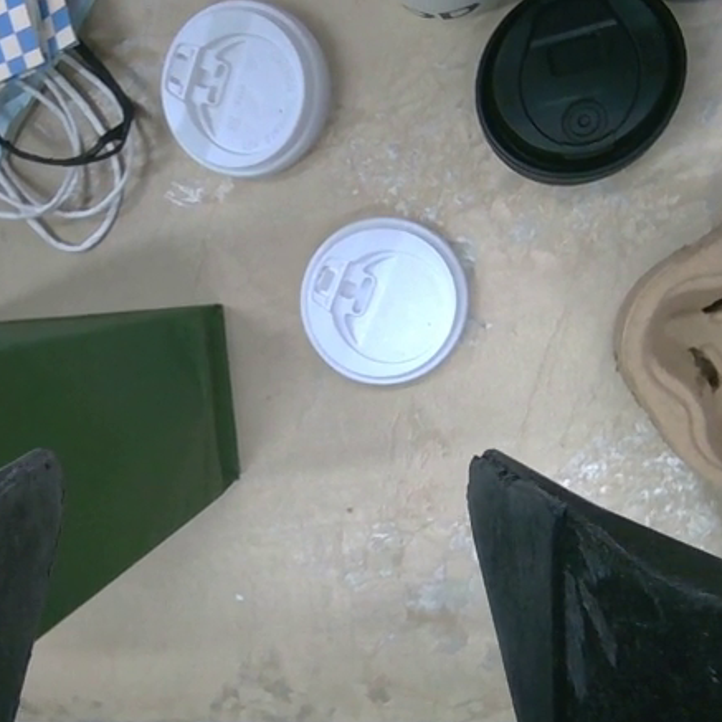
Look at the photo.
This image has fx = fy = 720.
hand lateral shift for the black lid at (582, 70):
right: 0.14 m
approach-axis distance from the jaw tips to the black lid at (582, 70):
0.22 m
